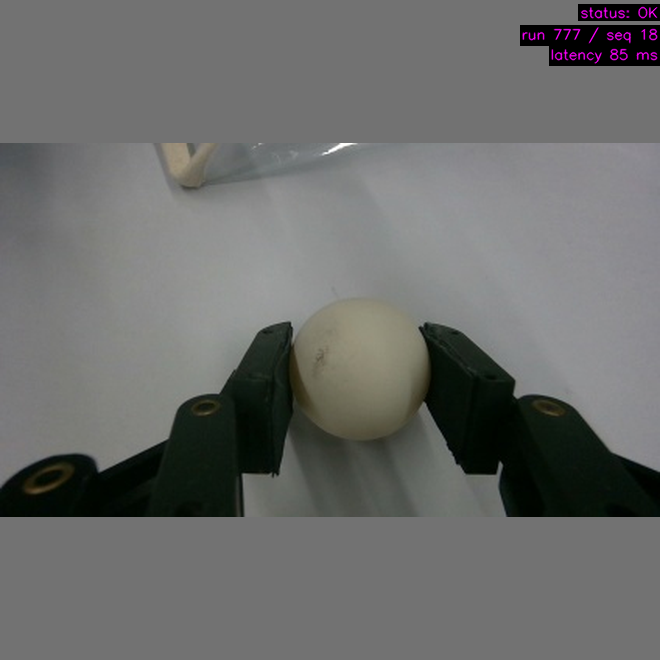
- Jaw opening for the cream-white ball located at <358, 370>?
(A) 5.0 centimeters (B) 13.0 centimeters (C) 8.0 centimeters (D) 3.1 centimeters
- D
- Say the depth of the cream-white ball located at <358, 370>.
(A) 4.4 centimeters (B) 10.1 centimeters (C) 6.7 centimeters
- C
